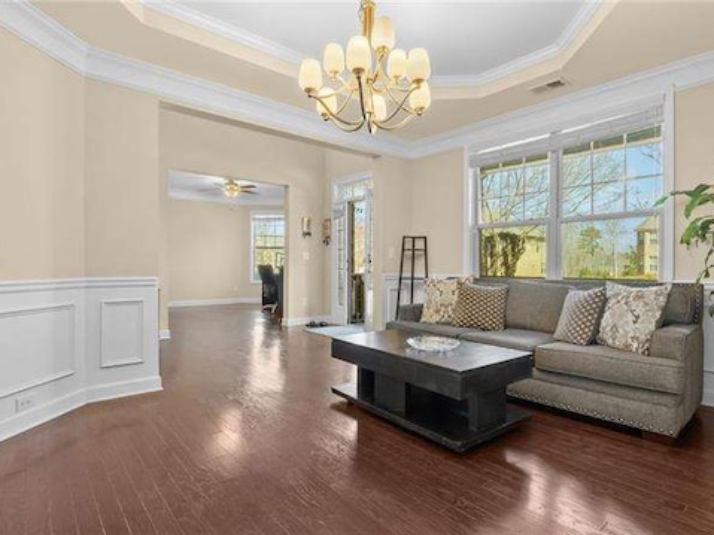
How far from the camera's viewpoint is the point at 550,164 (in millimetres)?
4249

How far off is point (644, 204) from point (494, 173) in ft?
5.21

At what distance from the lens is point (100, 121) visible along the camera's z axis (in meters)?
3.19

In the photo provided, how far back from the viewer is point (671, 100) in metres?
3.41

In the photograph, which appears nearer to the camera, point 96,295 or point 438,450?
point 438,450

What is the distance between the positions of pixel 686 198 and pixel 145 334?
4469 millimetres

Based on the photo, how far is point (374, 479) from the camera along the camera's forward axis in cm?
206

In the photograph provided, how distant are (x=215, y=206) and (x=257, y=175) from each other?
4.03 metres

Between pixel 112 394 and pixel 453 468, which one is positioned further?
pixel 112 394

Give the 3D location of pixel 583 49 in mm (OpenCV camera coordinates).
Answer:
(1682, -1616, 3121)

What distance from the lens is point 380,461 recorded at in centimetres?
225

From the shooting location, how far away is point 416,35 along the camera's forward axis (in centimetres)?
324

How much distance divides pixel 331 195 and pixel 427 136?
2554 millimetres

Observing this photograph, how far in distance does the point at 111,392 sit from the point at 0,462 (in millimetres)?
1012

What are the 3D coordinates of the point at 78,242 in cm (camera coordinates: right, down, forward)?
(-206, -19, 309)

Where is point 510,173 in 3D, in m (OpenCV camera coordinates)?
(1.70, -1.04, 4.65)

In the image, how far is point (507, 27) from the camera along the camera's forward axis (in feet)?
10.2

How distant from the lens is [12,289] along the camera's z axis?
257cm

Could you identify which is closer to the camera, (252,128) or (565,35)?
(565,35)

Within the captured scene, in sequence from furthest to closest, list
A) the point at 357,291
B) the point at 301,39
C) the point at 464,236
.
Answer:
the point at 357,291
the point at 464,236
the point at 301,39

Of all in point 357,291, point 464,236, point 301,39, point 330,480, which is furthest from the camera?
point 357,291

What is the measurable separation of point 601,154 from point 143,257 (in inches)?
163

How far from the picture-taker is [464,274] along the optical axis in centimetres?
500
